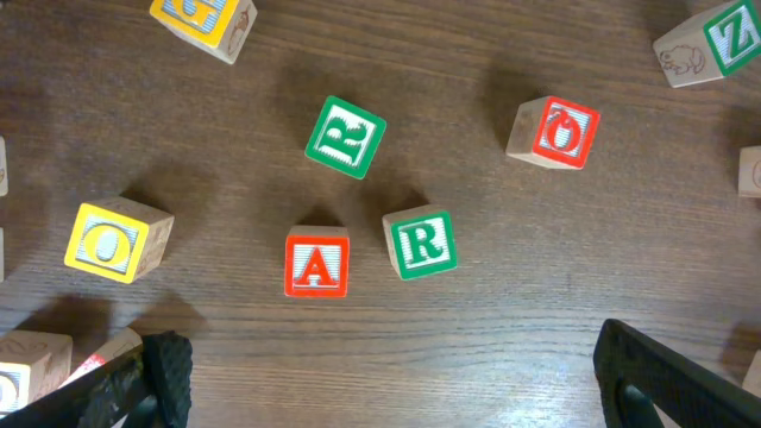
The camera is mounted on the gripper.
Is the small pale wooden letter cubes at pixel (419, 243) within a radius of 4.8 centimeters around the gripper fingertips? no
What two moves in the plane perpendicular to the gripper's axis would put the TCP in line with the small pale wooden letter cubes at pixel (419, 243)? 1.9 centimeters right, 2.5 centimeters down
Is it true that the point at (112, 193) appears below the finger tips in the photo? no
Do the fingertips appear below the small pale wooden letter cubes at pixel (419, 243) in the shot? yes
